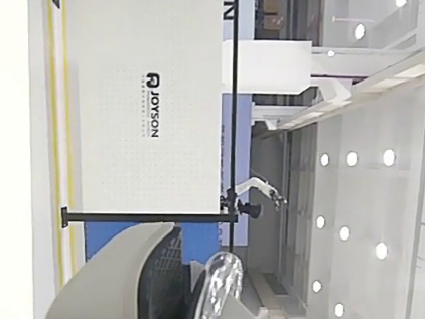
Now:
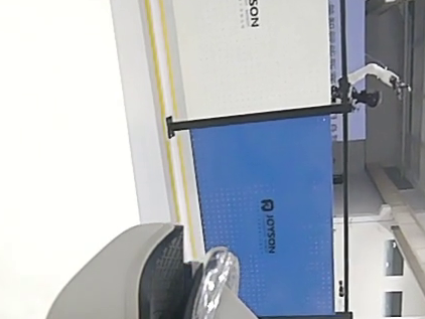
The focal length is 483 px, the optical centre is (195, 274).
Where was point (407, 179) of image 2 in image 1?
[282, 285]
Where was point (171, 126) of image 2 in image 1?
[66, 216]
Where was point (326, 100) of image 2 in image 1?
[215, 208]
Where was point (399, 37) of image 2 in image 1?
[278, 161]
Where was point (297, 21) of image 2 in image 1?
[193, 137]
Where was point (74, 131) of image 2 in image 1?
out of view
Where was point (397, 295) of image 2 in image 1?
out of view
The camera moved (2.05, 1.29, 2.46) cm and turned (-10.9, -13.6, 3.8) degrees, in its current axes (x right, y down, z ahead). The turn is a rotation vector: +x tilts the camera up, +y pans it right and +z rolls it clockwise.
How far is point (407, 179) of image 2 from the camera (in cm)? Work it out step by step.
Match in image 1: (282, 285)
Lens distortion: small
Without the rotation = (282, 285) rotated by (10.9, 13.6, -3.8) degrees = (408, 179)
Parallax in x = 408 - 407 = 1 px, too small to triangulate
Depth ≈ 741.8 cm
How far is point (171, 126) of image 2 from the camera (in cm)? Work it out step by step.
Match in image 1: (66, 216)
Lens distortion: small
Without the rotation = (66, 216) rotated by (10.9, 13.6, -3.8) degrees = (175, 128)
Parallax in x = 175 - 171 = 4 px, too small to triangulate
Depth ≈ 318.8 cm
